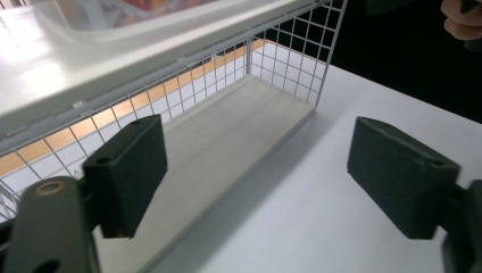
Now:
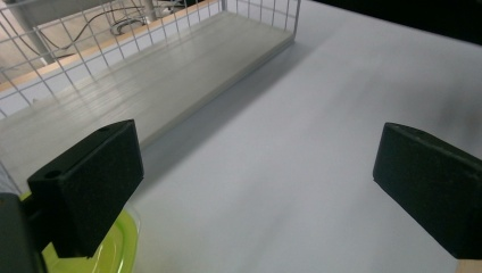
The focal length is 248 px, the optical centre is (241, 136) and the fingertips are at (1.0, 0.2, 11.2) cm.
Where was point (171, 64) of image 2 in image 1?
[202, 137]
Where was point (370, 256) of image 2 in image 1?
out of view
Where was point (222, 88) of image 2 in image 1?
[251, 167]
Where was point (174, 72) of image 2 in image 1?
[206, 147]
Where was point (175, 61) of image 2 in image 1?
[206, 134]
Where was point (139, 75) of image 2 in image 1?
[173, 148]
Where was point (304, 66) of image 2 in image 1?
[326, 142]
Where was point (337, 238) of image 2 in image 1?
out of view
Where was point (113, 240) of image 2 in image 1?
out of view
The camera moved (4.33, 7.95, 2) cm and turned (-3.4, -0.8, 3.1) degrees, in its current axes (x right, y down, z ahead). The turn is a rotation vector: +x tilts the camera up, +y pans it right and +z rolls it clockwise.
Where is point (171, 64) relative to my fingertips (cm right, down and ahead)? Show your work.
Match in image 1: (202, 137)
Lens distortion: small
Corrected for the turn = (202, 137) rotated by (3.4, 0.8, -3.1) degrees = (205, 124)
Shift in y = 124 − 64 = 60 px
Pixels from centre = 124 − 136 = -12 px
Depth = (focal length × move down − pixels from centre × move ahead) ÷ shift = (248 × 7.95 − (-12) × 2) ÷ 60 = (1971.6 − (-24)) ÷ 60 = 1995.6 ÷ 60 = 33.3 cm
Right of the camera ≈ -9.4 cm
Down from the camera ≈ -9.8 cm
Offset = (right, down, depth) − fingertips = (-9.4, -9.8, 33.3) − (1.0, 0.2, 11.2) = (-10.4, -10.0, 22.1) cm
Between the fingers? no
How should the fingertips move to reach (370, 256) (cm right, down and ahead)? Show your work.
Match in image 1: out of view, so can't triangulate
Estimated depth ≈ 18.1 cm
Right of the camera ≈ 9.5 cm
Down from the camera ≈ 8.9 cm
Offset = (right, down, depth) − fingertips = (9.5, 8.9, 18.1) − (1.0, 0.2, 11.2) = (8.5, 8.7, 6.9) cm
Between the fingers? no
